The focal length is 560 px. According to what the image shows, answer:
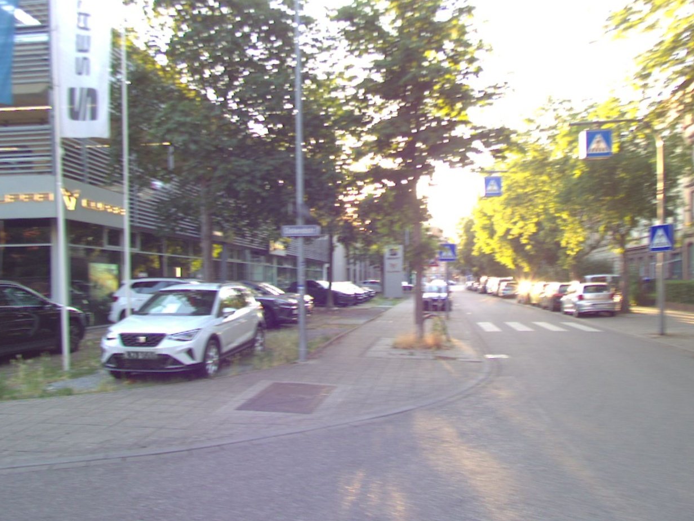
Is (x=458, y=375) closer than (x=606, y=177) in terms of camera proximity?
Yes

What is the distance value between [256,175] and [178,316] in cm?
371

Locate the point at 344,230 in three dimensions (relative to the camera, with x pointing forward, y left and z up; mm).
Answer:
(24785, 107, 1268)

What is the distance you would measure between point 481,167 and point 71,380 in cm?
1008

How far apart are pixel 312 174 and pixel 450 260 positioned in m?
12.2

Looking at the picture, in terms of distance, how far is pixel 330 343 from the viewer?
14024 mm

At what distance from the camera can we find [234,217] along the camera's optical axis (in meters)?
15.6

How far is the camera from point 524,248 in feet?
157

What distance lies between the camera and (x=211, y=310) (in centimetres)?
971

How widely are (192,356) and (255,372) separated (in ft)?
4.40

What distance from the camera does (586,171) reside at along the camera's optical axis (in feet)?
76.5

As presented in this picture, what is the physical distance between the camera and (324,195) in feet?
40.1

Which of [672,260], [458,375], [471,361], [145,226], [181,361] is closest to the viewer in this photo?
[181,361]

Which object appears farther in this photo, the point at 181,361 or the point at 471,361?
the point at 471,361

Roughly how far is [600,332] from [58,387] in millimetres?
15080

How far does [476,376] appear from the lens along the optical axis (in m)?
9.54

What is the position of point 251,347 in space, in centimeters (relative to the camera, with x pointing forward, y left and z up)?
(1117, 189, -168)

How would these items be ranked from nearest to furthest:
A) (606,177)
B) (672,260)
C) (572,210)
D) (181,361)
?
(181,361)
(606,177)
(572,210)
(672,260)

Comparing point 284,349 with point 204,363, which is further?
point 284,349

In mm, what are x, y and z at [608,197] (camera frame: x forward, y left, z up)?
(24095, -11246, 2629)

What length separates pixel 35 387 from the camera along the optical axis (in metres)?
8.24

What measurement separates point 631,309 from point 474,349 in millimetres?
14998

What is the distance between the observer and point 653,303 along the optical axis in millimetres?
30352
